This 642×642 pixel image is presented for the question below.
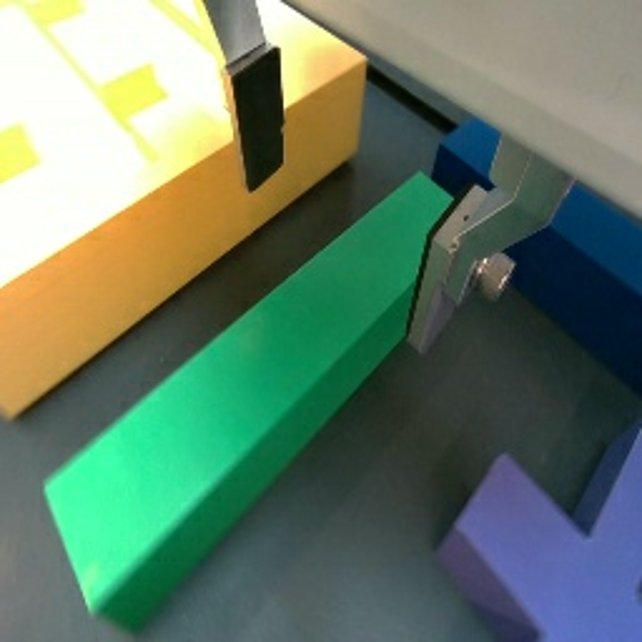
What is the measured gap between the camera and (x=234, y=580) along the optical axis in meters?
0.149

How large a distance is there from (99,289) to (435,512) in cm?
16.4

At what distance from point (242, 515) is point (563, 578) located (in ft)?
0.380

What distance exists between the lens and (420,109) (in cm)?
30.9

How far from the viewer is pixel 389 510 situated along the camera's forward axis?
0.537 ft

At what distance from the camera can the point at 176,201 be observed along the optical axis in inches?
7.21

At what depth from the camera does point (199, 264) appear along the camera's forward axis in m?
0.213

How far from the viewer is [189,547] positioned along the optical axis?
5.41 inches

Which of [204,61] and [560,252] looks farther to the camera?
[204,61]

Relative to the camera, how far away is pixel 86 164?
19.2 cm

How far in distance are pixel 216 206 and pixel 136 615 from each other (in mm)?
139

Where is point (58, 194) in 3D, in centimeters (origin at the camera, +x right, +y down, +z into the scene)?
(-11.0, -4.1, 16.7)

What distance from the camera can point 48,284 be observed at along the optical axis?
15.6 centimetres

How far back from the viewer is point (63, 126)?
20.5 cm

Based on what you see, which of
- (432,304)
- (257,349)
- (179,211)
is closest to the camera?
(432,304)

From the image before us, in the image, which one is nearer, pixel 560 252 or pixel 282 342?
pixel 282 342

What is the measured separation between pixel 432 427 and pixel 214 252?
0.133 meters

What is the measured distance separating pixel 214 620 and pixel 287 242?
15.1cm

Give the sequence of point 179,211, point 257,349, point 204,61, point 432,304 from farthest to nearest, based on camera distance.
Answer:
1. point 204,61
2. point 179,211
3. point 257,349
4. point 432,304

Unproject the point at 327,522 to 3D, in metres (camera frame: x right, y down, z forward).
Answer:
(0.006, 0.062, 0.160)

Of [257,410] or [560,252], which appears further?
[560,252]

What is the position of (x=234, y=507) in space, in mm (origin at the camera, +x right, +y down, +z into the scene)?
(-31, 54, 150)

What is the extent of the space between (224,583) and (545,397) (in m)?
0.162
